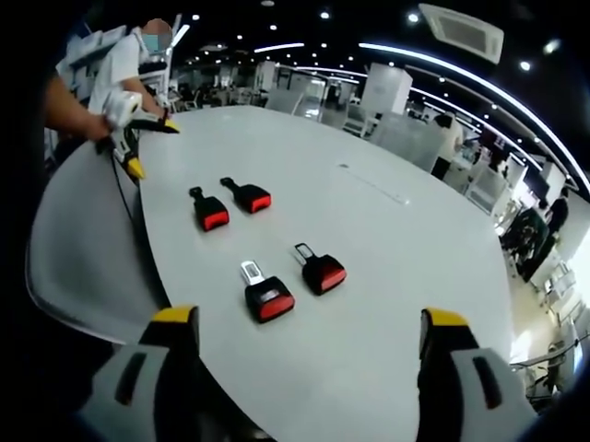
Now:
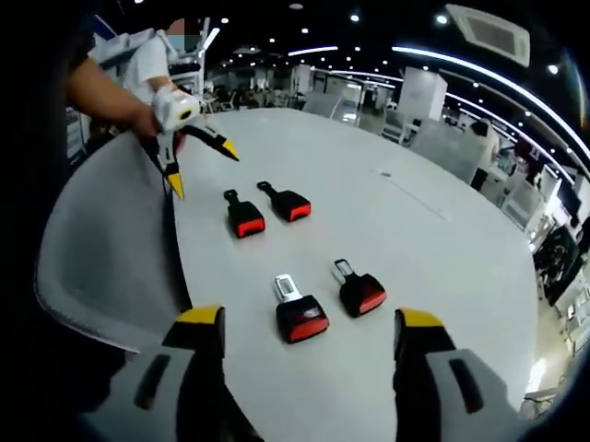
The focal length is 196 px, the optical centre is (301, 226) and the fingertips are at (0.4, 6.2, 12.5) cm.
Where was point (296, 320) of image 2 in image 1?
[264, 300]
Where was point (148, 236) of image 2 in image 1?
[122, 234]
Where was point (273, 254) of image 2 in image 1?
[238, 243]
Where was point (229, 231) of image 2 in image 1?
[195, 225]
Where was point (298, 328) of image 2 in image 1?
[266, 307]
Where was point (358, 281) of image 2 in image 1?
[318, 262]
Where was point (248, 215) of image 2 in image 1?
[213, 210]
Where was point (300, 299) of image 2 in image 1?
[266, 281]
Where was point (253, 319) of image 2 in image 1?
[224, 303]
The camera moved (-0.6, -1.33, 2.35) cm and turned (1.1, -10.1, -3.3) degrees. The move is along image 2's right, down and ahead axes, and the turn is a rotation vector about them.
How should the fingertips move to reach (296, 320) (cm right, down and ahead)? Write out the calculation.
In image 1: (264, 300)
Lens distortion: too large to triangulate
Depth ≈ 18.7 cm
Right of the camera ≈ -0.5 cm
Down from the camera ≈ 9.8 cm
From the fingertips = (right, down, depth) - fingertips = (-0.5, 9.8, 18.7) - (0.4, 6.2, 12.5) = (-0.9, 3.6, 6.2) cm
If I closed now, would that point be between the fingertips? no
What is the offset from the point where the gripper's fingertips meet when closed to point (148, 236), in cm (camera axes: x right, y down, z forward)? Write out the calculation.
In image 1: (122, 234)
Lens distortion: too large to triangulate
Depth ≈ 23.4 cm
Right of the camera ≈ -23.6 cm
Down from the camera ≈ 1.5 cm
From the fingertips = (right, down, depth) - fingertips = (-23.6, 1.5, 23.4) - (0.4, 6.2, 12.5) = (-24.0, -4.7, 10.9) cm
If I closed now, would that point be between the fingertips? no
